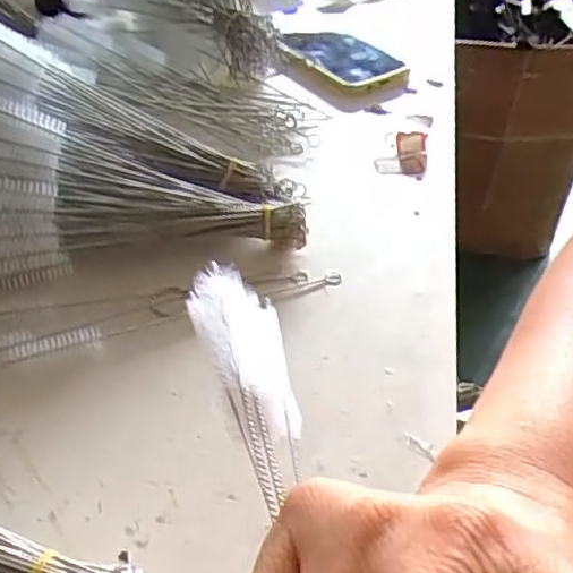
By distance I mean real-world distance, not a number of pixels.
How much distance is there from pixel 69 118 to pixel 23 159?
4.0 centimetres

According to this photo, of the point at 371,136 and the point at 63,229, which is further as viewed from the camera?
the point at 371,136

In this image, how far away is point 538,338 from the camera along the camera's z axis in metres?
0.257

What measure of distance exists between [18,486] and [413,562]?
24.9 cm

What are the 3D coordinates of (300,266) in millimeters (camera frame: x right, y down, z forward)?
(9, -12, 447)

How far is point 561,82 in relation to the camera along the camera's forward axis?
1.290 metres

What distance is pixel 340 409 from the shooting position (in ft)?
1.201

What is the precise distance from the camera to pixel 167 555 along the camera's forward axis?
30.0 centimetres

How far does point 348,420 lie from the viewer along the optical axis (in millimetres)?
362

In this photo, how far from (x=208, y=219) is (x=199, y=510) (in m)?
0.188

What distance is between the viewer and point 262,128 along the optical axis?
1.826 ft

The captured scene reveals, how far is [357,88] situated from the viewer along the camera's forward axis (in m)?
0.616

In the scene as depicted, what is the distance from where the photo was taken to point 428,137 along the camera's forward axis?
1.855 ft

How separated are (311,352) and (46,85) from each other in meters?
0.215

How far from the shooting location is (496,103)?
1227mm

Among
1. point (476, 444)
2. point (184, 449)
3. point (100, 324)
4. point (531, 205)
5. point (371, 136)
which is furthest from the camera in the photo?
point (531, 205)

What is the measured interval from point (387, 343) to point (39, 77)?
0.816 feet

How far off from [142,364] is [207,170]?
0.477 feet

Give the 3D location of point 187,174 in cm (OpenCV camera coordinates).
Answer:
(-6.3, -7.0, 45.1)

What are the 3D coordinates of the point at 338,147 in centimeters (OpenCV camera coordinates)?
(3.9, -10.6, 55.5)

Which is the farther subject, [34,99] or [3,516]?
[34,99]

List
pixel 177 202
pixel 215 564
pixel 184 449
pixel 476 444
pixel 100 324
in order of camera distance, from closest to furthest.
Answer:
pixel 476 444
pixel 215 564
pixel 184 449
pixel 100 324
pixel 177 202

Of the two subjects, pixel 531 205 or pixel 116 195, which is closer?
pixel 116 195
